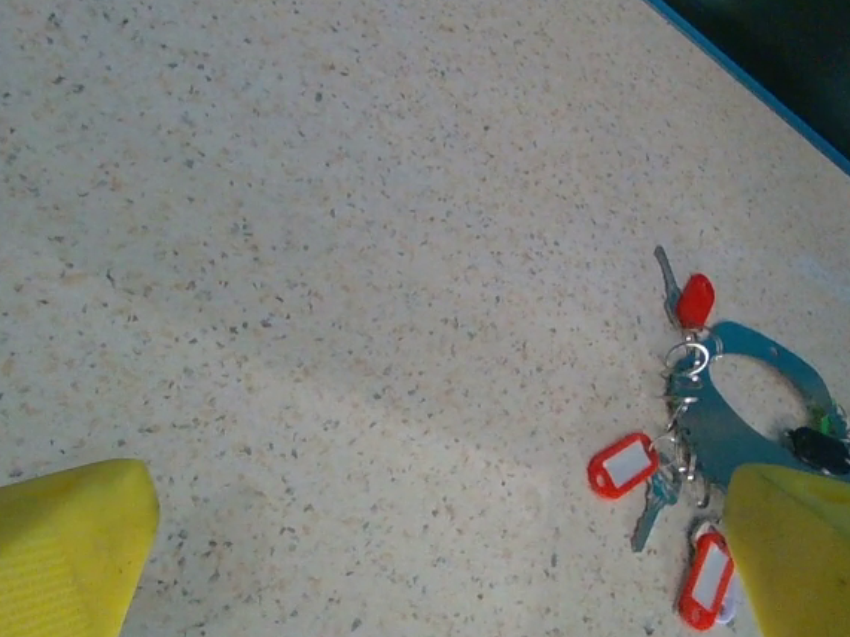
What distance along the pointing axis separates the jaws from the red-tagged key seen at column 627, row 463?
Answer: 6.0 inches
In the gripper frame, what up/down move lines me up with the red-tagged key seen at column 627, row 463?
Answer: Down by 5.6 inches
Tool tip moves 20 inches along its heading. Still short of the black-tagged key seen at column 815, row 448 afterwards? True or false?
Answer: False
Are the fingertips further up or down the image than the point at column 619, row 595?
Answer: Up
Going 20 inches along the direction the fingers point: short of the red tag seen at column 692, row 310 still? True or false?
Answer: False
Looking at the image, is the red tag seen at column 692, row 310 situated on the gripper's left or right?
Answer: Right
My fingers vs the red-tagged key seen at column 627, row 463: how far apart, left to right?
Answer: Right by 3.8 inches
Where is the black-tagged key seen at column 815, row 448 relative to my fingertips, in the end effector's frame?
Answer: Right by 9.3 inches, down by 7.2 inches, forward by 8.2 inches
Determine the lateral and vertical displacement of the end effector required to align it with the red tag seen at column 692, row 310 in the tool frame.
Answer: Right by 6.1 inches, down by 4.0 inches
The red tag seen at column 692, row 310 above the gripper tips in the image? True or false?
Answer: True
